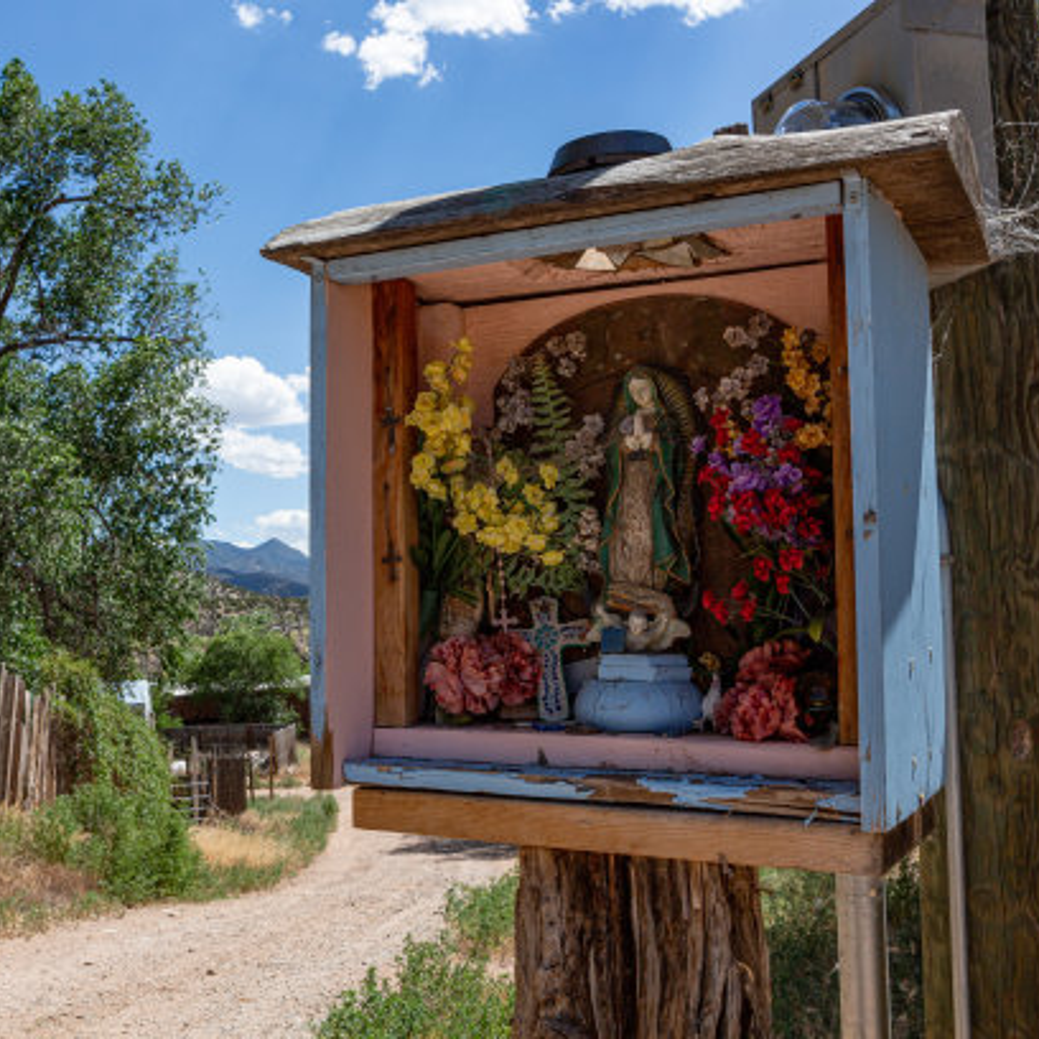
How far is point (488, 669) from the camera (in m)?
2.902
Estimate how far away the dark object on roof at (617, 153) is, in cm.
249.6
